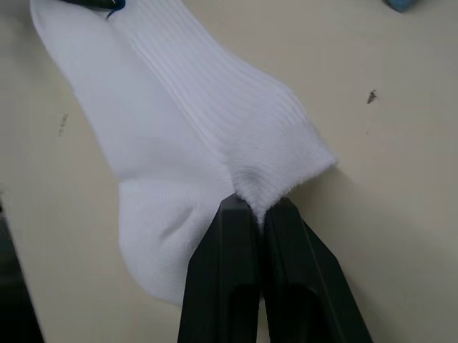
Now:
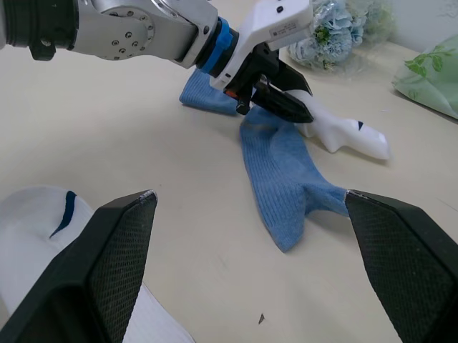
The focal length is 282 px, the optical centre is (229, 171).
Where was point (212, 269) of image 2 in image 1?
[287, 48]
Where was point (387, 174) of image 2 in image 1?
out of view
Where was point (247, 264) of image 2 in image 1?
[341, 36]
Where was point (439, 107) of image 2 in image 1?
out of view
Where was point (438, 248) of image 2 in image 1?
on the gripper
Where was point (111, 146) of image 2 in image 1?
out of view
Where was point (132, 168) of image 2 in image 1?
out of view
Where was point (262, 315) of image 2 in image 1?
[373, 93]
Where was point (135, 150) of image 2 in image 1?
out of view
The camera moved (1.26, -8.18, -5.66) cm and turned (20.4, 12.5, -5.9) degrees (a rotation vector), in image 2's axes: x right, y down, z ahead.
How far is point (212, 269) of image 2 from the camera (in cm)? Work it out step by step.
Match in image 1: (287, 48)
Lens distortion: small
With the camera's turn undone = (287, 48) rotated by (-20.4, -12.5, 5.9) degrees = (228, 160)
Disparity in y = 160 - 269 = -109 px
Pixels from centre = 160 - 171 = -11 px
Depth = (focal length * move down - pixels from centre * move ahead) / disparity = (282 * (-8.18) - (-11) * (-5.66)) / (-109) = (-2306.76 - 62.26) / (-109) = -2369.02 / (-109) = 21.7 cm
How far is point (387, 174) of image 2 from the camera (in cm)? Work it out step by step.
Match in image 1: out of view, so can't triangulate
Depth ≈ 30.5 cm
